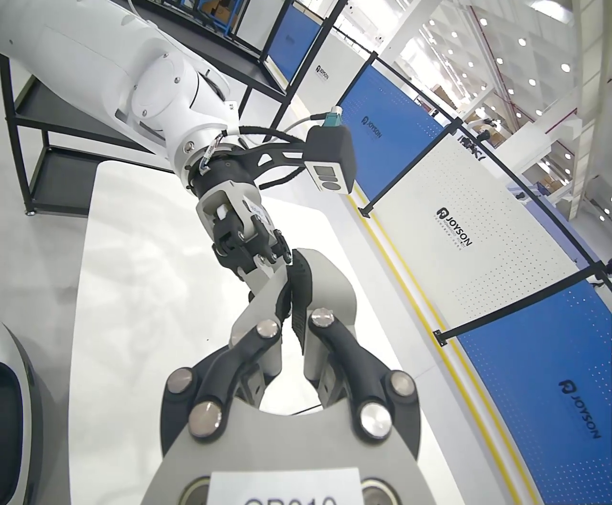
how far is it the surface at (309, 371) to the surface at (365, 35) 4.5 m.
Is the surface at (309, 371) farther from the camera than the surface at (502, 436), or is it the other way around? The surface at (502, 436).
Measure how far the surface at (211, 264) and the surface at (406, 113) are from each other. 1.7 m.
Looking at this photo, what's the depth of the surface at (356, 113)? 1.7 m.
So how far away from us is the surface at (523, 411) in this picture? 1.3 m.
